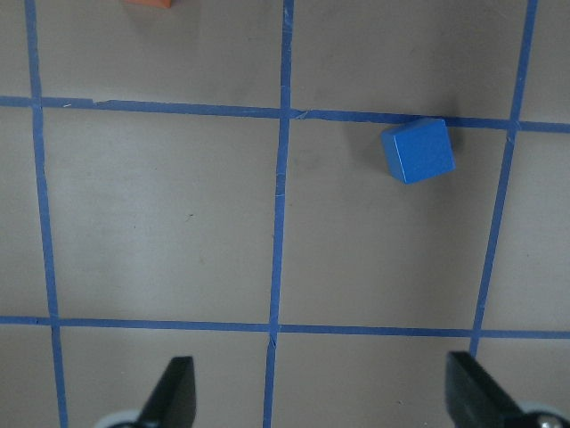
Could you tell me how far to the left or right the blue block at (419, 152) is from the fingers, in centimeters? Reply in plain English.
To line the gripper up with the blue block at (419, 152), it needs to move 11.0 cm right.

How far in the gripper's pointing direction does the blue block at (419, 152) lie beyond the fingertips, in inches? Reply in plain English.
Moving straight along its axis, the tool tip reaches the level of the blue block at (419, 152) after 9.1 in.

